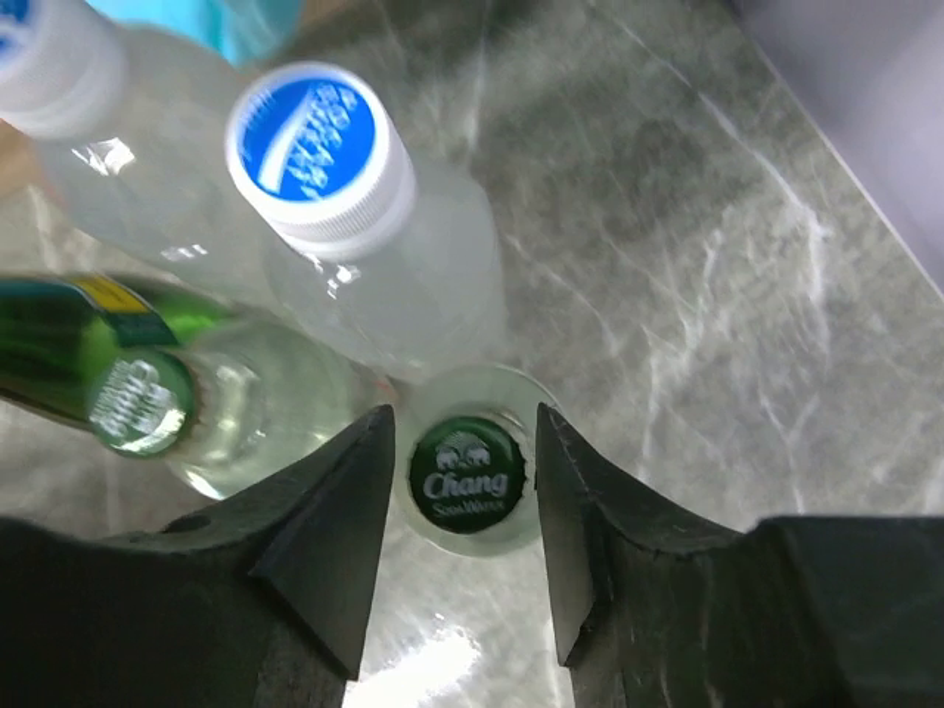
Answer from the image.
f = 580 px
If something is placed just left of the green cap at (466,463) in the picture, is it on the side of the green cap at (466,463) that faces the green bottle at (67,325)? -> yes
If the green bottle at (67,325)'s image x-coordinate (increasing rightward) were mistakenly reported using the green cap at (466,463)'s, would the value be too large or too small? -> too large
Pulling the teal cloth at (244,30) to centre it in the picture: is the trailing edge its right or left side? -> left
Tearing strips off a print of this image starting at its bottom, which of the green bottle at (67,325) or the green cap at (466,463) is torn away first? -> the green cap
